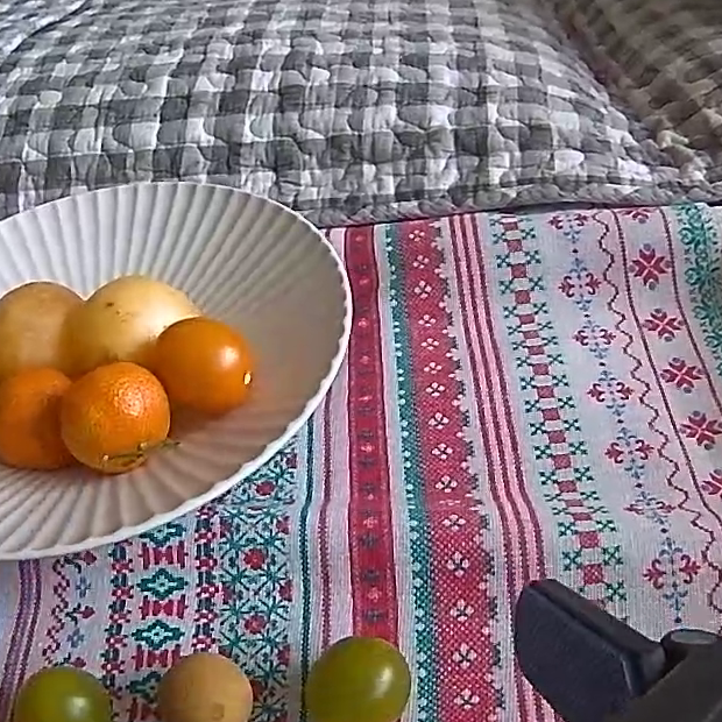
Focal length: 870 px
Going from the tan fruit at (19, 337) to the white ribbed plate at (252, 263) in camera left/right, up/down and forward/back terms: 8.9 centimeters to the right, 3.2 centimeters up and 3.4 centimeters forward.
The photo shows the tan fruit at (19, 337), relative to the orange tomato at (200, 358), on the left.
